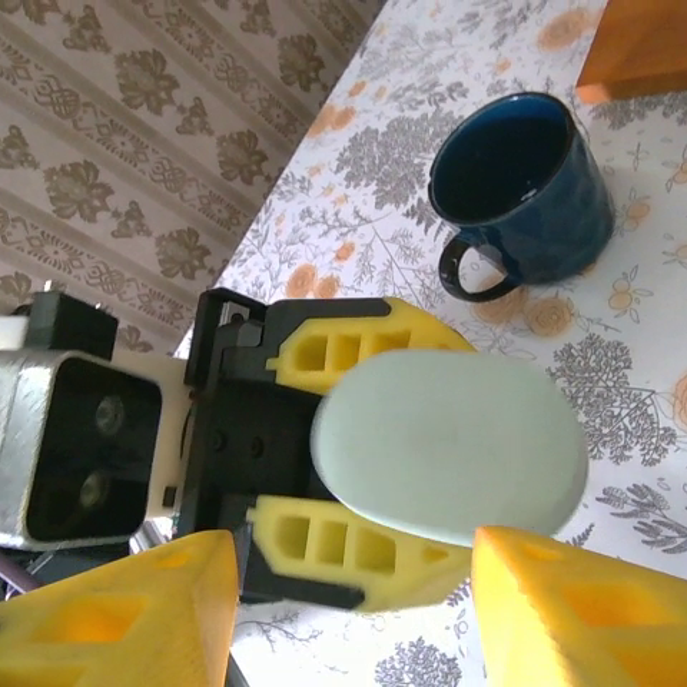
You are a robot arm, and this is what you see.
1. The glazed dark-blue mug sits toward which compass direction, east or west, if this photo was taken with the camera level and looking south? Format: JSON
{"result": "west"}
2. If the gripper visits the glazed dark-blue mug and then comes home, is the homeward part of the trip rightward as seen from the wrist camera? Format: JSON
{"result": "no"}
